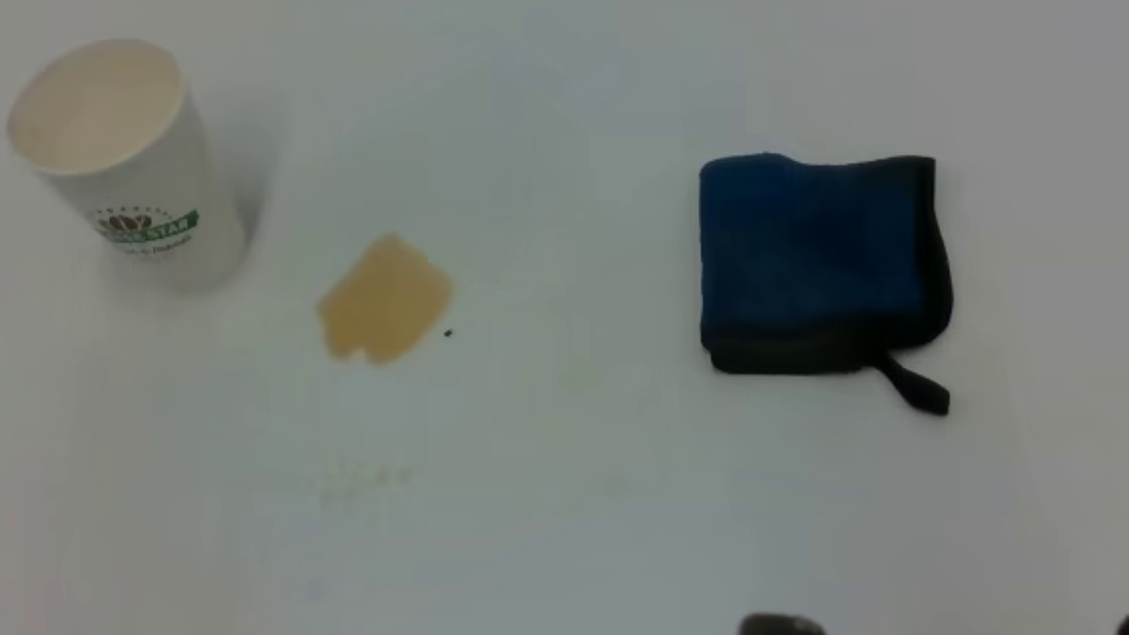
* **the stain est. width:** 6.9 cm
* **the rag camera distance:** 56.1 cm
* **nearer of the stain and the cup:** the cup
